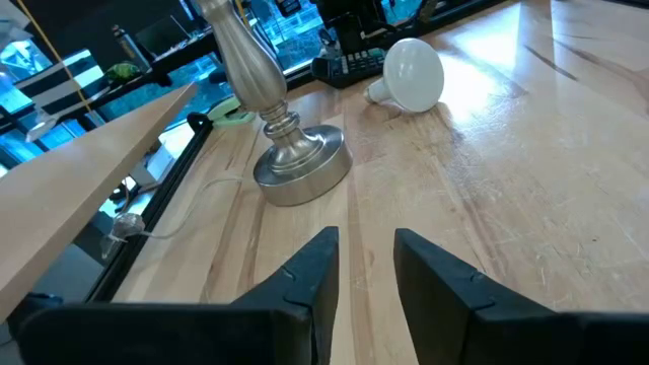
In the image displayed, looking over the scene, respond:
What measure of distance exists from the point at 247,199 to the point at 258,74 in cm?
18.5

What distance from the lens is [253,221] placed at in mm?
412

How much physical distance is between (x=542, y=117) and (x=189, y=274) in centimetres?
43.2

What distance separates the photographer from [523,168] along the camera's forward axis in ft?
1.000

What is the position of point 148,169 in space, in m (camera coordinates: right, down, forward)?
(-0.345, -0.030, 0.629)

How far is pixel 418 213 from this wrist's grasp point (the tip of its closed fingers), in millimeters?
218

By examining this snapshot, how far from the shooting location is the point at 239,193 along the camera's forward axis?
0.483 meters

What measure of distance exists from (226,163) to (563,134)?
491 mm

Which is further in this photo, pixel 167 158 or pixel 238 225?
pixel 167 158

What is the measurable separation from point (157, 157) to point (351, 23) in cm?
48.8

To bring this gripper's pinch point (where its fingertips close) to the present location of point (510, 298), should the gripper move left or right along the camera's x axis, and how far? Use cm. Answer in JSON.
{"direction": "right", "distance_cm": 2.4}

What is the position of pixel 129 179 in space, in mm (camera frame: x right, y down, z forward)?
(-367, -10, 604)

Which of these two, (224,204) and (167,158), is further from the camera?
(167,158)

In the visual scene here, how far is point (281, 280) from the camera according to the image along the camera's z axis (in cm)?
6.9

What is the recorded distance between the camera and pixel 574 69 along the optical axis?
394 mm

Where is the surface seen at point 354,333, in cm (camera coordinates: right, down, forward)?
(2.0, 11.2, 24.7)

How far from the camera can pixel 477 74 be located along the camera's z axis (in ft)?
1.574

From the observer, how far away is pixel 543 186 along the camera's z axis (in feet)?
0.927

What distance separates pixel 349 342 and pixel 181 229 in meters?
0.323

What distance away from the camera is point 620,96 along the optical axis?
327 millimetres

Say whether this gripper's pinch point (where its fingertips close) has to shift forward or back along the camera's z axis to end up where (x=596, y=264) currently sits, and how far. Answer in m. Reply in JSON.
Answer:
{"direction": "forward", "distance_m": 0.108}

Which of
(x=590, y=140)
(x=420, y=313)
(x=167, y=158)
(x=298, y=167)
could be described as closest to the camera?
(x=420, y=313)

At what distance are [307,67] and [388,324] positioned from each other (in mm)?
671

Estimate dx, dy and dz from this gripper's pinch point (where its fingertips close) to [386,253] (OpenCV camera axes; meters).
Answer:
(0.043, 0.042, 0.183)

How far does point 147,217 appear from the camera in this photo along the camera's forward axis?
520 mm

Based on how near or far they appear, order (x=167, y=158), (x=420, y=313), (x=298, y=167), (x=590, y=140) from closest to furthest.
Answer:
(x=420, y=313)
(x=590, y=140)
(x=298, y=167)
(x=167, y=158)

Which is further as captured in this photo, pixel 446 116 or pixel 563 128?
pixel 446 116
